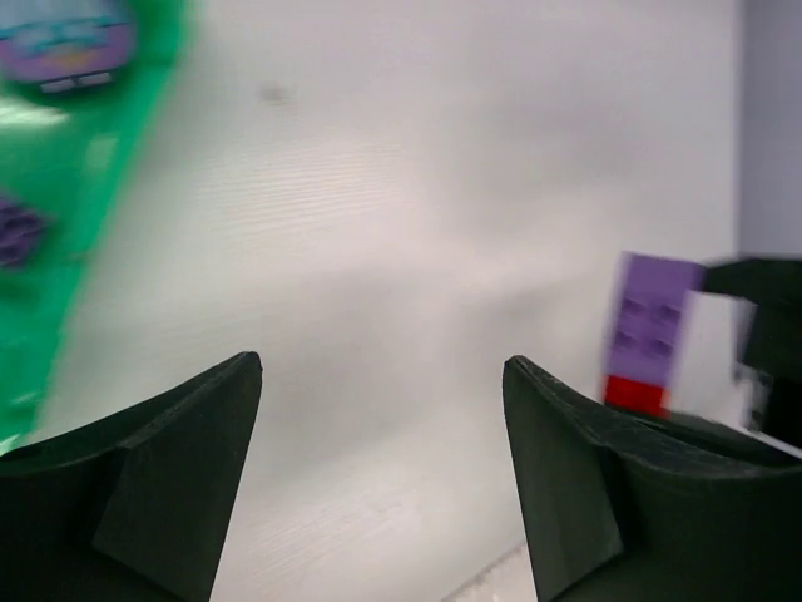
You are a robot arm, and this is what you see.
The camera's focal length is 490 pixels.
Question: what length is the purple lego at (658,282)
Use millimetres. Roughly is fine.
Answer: 61 mm

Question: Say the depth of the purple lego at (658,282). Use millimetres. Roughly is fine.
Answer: 229 mm

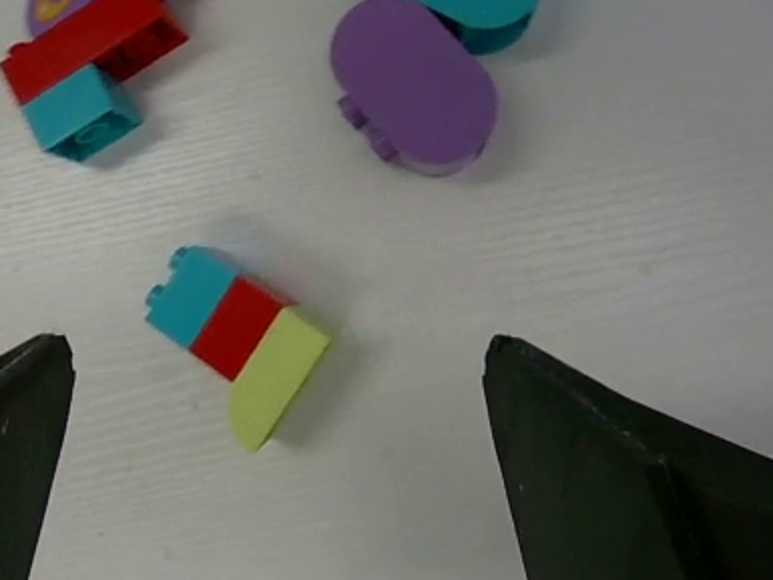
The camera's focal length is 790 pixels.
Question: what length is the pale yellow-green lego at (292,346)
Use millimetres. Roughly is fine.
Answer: 44 mm

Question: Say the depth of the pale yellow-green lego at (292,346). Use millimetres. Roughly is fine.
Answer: 260 mm

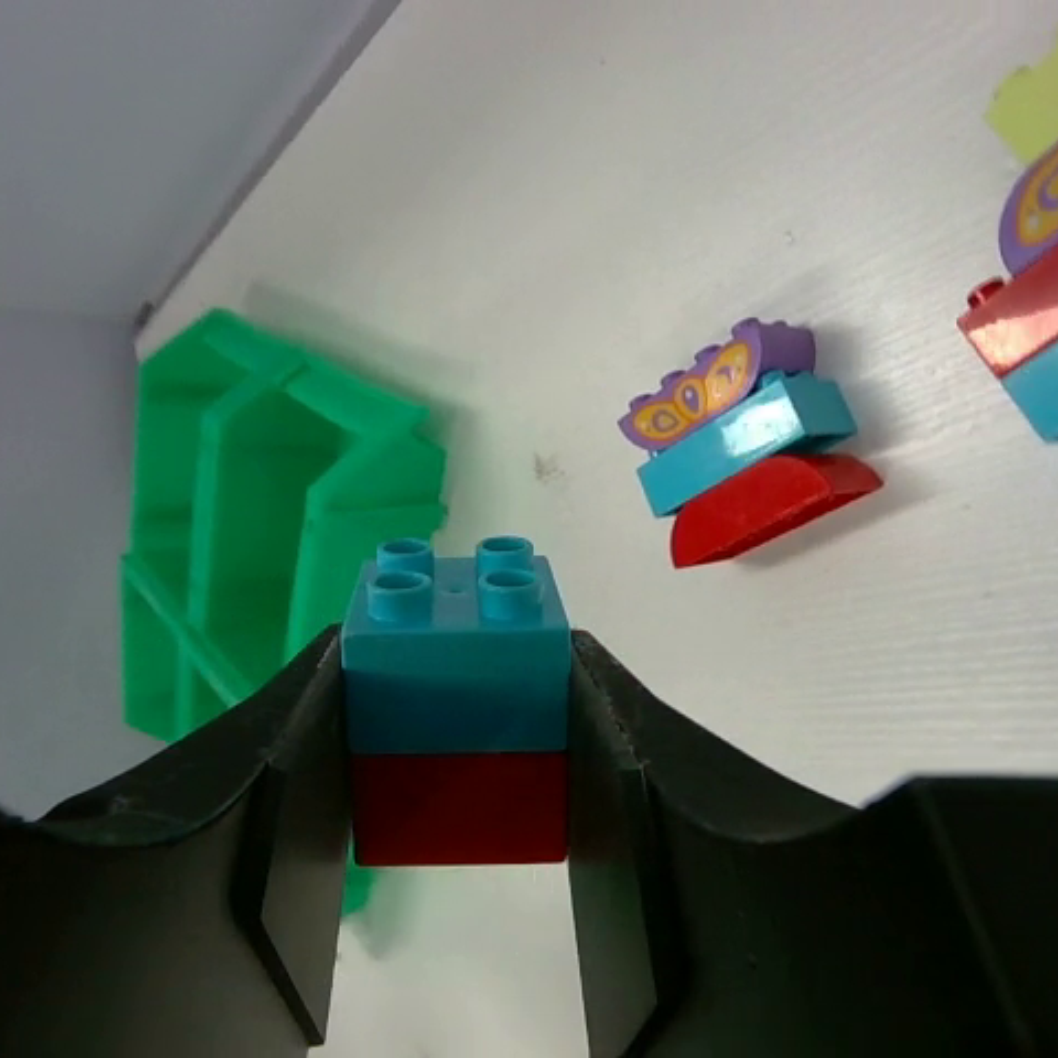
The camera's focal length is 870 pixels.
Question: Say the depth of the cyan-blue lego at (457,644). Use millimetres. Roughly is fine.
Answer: 118 mm

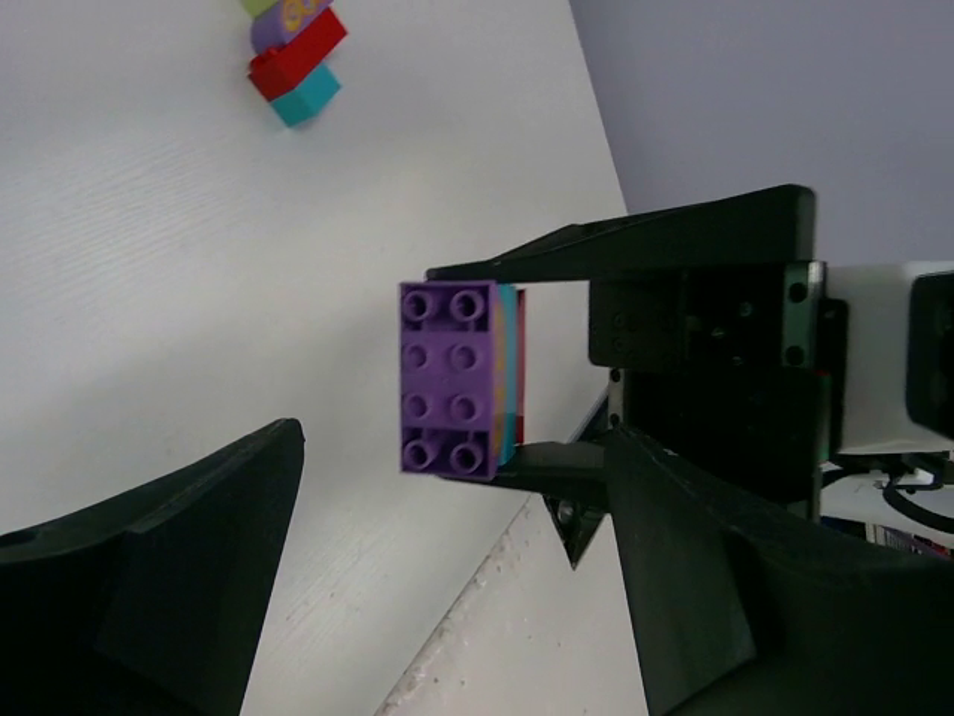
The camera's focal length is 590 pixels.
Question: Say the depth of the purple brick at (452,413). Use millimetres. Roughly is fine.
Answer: 181 mm

